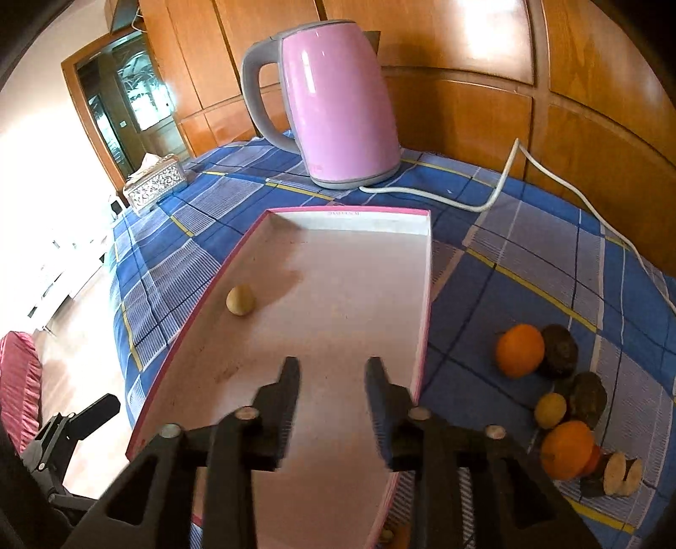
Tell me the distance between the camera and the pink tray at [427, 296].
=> The z-distance from the camera to the pink tray at [427, 296] is 16.7 cm.
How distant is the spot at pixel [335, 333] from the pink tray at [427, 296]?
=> The pink tray at [427, 296] and the spot at pixel [335, 333] are 7.4 cm apart.
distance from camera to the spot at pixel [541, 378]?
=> From where the picture was taken, the spot at pixel [541, 378] is about 14.1 cm away.
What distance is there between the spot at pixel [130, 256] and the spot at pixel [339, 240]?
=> Measured in 3D, the distance from the spot at pixel [130, 256] to the spot at pixel [339, 240] is 40.9 cm.
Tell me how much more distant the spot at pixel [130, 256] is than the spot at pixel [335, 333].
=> With the spot at pixel [335, 333] set to zero depth, the spot at pixel [130, 256] sits at 18.5 cm.
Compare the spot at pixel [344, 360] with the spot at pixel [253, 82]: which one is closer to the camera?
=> In the depth comparison of the spot at pixel [344, 360] and the spot at pixel [253, 82], the closer one is the spot at pixel [344, 360].
